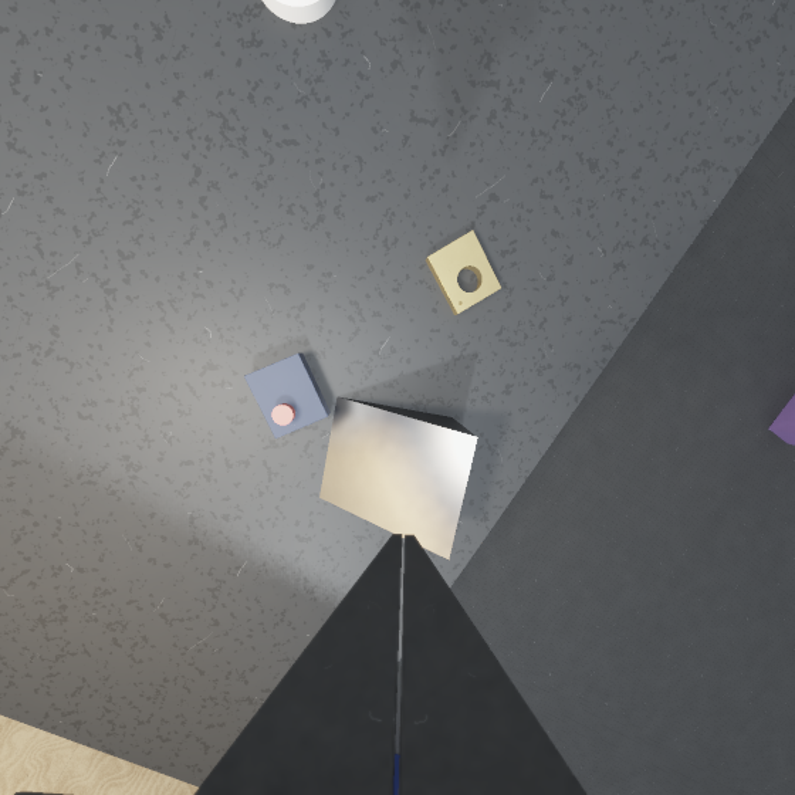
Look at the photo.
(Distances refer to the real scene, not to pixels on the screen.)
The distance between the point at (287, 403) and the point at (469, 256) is 10.8 inches.
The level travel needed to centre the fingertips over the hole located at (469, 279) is 7.5 inches.
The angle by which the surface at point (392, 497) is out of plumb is 57°.
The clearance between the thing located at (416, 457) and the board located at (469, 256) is 5.0 inches.
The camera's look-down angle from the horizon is 80°.
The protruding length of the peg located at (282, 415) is 0.4 inches.
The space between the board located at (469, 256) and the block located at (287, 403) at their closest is 7.3 inches.
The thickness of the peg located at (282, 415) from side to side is 0.9 inches.
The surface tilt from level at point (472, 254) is 0°.
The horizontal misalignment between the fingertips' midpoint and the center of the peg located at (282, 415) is 4.3 inches.
